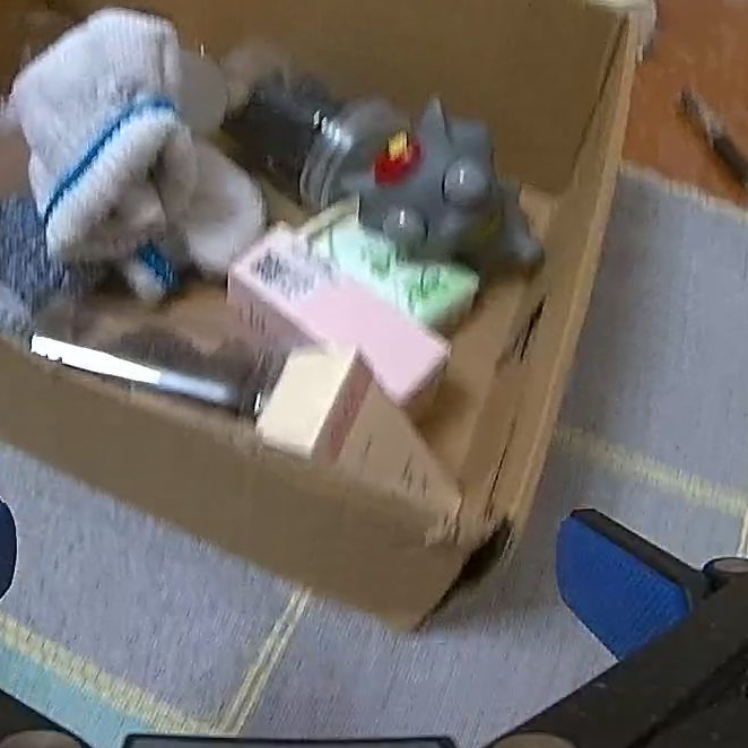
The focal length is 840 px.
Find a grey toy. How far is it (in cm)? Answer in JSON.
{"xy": [427, 185], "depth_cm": 29.3}
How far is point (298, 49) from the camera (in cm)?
36.6
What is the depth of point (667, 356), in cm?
32.4
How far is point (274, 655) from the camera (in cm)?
25.2
